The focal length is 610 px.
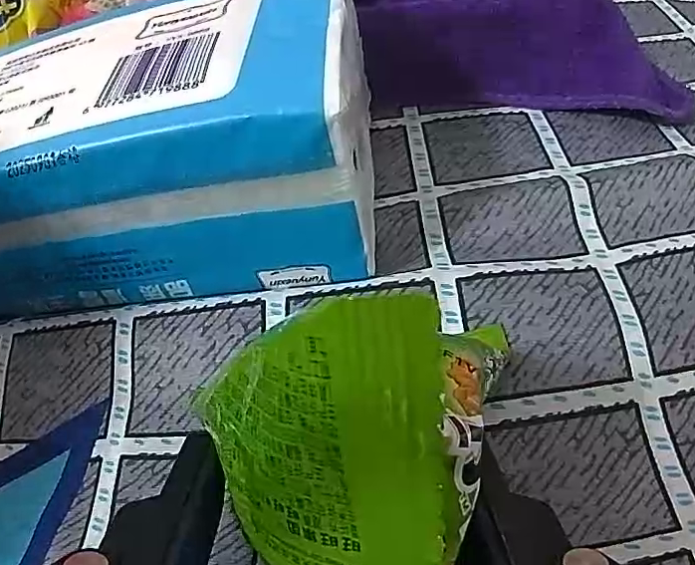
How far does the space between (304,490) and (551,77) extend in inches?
6.56

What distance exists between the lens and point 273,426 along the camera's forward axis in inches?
3.34

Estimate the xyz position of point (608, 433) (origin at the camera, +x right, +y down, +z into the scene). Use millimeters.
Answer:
(56, 32, 119)

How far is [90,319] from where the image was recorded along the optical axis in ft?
0.537

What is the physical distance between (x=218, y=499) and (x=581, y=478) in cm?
7.1

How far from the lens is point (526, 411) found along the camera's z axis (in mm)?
127

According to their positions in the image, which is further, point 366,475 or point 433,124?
point 433,124

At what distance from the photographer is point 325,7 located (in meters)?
0.146

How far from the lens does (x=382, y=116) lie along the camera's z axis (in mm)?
210

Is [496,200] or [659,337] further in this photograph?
[496,200]

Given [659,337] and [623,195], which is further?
[623,195]

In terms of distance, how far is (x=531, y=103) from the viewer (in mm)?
200

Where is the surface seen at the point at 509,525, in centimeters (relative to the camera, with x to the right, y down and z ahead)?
(2.4, 3.6, 8.4)

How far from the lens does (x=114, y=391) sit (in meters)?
0.149

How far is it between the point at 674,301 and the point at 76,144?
148 millimetres

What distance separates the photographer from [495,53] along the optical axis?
0.194 m

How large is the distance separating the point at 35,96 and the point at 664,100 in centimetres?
19.5
